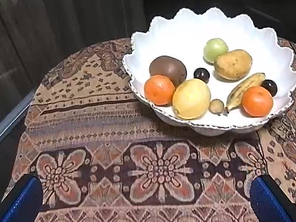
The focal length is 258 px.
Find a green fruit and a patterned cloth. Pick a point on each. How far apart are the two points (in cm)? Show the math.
Green fruit: pixel (215, 50), depth: about 43.8 cm
Patterned cloth: pixel (158, 221), depth: about 29.9 cm
Gap in the image plane: about 26.5 cm
Depth gap = 43.8 - 29.9 = 13.9 cm
Total distance = sqrt(gap in the image plane^2 + depth gap^2) = sqrt(26.5^2 + 13.9^2) = 29.9 cm
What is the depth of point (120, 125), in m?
0.403
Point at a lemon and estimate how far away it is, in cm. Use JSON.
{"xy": [191, 98], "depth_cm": 35.8}
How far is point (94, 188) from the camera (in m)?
0.335
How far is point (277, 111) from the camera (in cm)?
31.9
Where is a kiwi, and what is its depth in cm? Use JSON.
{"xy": [168, 69], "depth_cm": 40.2}
